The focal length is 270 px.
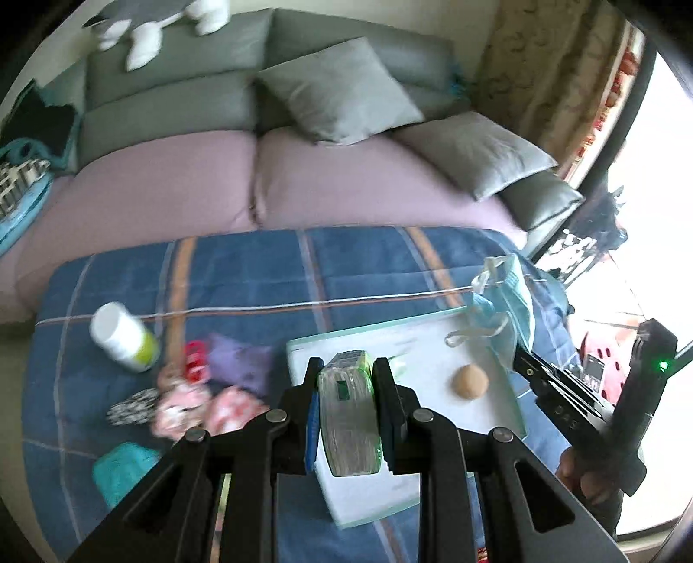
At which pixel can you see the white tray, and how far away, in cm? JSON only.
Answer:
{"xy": [498, 415], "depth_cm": 32.5}

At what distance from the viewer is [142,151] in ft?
1.806

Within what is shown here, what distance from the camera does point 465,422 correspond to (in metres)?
0.317

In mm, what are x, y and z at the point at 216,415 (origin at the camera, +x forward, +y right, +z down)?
(251, -143, 131)

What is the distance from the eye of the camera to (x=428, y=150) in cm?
67.9

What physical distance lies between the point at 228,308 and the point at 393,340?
9.28 inches

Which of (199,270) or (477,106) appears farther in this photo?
(477,106)

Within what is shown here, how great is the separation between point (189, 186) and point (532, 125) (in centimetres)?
124.4

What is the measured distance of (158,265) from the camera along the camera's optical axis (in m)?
0.360

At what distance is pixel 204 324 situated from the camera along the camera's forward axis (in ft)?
1.070

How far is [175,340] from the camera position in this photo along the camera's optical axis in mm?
305

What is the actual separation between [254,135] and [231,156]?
23.7cm

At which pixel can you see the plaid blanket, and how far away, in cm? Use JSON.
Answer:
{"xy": [242, 277], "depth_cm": 37.8}

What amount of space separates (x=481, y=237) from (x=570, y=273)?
1.232m

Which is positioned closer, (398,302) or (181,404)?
(181,404)

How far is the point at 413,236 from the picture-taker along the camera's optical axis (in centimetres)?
50.7

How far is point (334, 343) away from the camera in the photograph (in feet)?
1.117

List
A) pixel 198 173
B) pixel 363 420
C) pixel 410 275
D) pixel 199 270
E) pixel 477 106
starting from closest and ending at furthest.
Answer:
pixel 363 420, pixel 199 270, pixel 410 275, pixel 198 173, pixel 477 106

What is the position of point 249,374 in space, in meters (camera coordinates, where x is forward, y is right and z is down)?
(0.298, -0.116, 0.092)
